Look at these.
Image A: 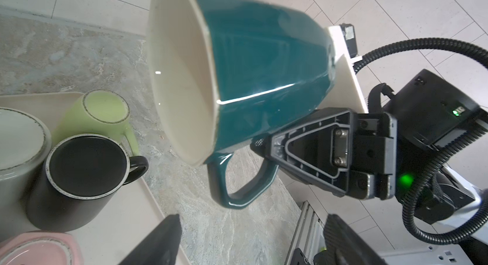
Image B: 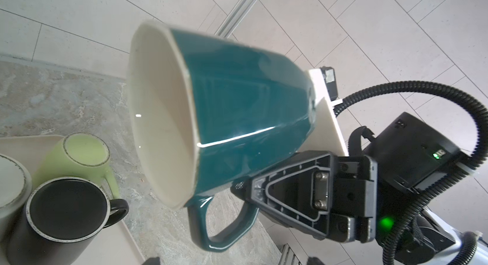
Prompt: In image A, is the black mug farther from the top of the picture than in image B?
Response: No

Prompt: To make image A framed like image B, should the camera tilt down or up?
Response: Up

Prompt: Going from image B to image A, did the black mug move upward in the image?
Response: Yes

